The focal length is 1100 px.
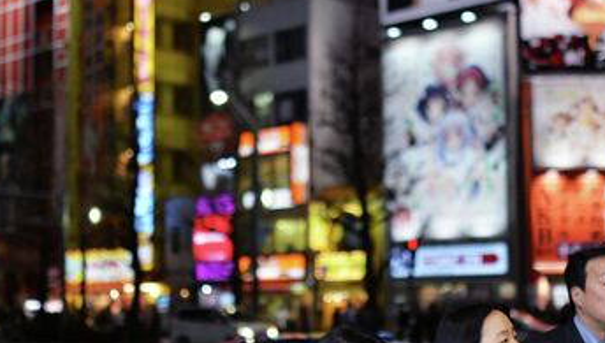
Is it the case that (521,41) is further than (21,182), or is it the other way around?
(21,182)

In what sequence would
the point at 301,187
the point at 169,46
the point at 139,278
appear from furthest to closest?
the point at 169,46
the point at 301,187
the point at 139,278

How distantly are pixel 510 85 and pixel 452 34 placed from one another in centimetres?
367

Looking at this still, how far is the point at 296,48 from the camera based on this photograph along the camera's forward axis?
5413cm

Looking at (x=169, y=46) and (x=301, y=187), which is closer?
(x=301, y=187)

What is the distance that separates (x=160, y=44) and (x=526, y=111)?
78.8 feet

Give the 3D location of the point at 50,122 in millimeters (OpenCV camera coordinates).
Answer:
(-16117, -3146, 69885)

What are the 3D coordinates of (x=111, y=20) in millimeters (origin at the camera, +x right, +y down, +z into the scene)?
(-11116, -8799, 64075)

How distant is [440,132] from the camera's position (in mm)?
48183

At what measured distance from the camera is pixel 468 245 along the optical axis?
4688 cm

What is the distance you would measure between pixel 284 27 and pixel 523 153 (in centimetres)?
1445

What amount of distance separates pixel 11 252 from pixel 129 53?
14.0 meters

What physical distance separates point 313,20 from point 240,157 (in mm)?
7577

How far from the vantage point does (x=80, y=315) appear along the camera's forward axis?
4581 centimetres

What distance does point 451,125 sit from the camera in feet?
157

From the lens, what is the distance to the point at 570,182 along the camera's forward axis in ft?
153

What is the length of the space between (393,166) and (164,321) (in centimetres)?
1295

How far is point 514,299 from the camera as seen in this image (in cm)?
4518

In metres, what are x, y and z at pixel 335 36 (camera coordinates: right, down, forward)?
(1.59, -6.67, 54.56)

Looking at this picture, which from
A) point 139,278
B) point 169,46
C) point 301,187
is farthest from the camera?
point 169,46

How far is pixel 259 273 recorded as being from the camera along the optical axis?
177 feet

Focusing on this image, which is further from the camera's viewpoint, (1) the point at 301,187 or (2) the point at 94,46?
(2) the point at 94,46

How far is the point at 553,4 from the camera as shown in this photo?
4707 cm
